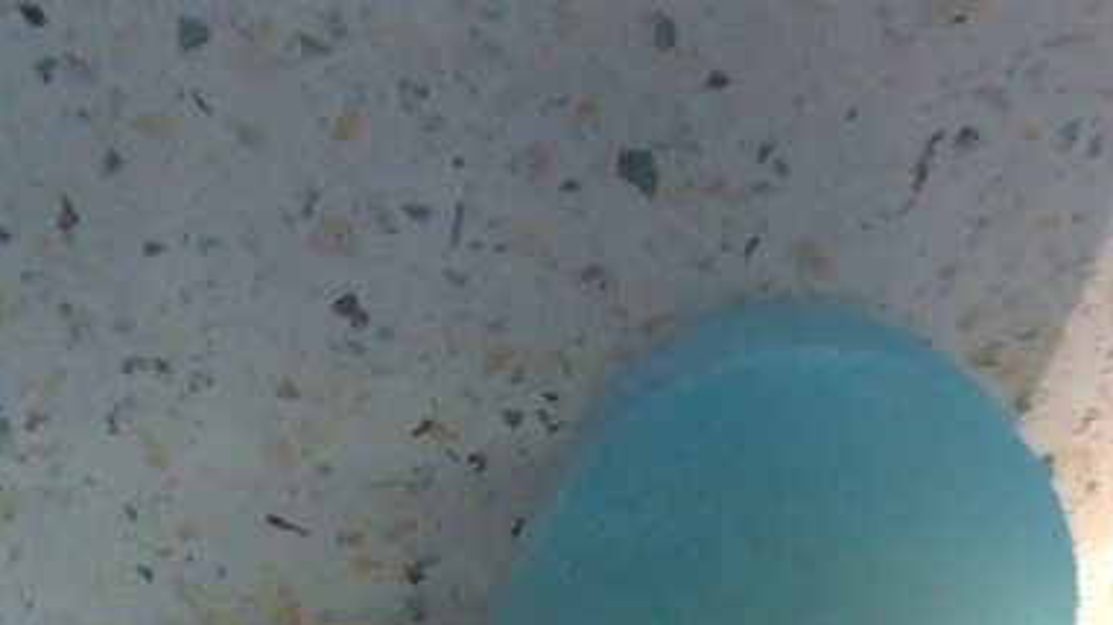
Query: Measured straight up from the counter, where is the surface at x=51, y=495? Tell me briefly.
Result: Its height is 0.0 inches.
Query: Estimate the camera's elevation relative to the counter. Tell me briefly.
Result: It's 3.9 inches up.
